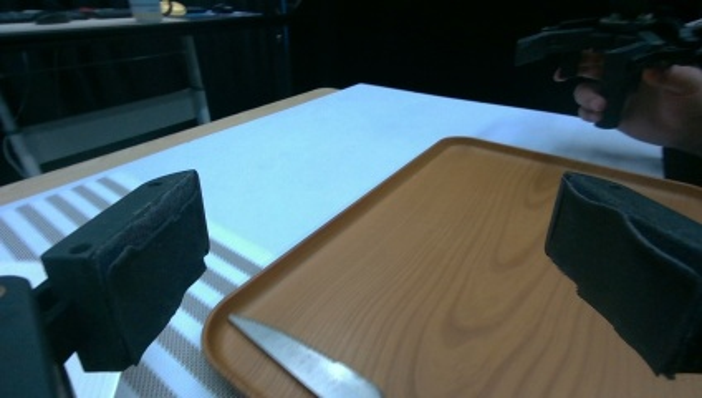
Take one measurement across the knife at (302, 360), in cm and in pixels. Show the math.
Actual span ~ 1.6 cm
Opposite edges: (295, 376), (309, 348)
Span in the image = sqrt((309 - 295)**2 + (376 - 348)**2) = 31 px
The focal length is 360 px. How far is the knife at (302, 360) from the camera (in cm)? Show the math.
Distance from the camera = focal length * actual span / span in the image = 360 * 1.6 / 31 = 18.6 cm
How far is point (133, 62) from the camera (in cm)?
174.1
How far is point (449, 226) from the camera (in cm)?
30.0
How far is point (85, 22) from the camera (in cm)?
110.4
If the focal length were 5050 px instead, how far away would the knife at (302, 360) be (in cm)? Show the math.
Distance from the camera = focal length * actual span / span in the image = 5050 * 1.6 / 31 = 260.6 cm
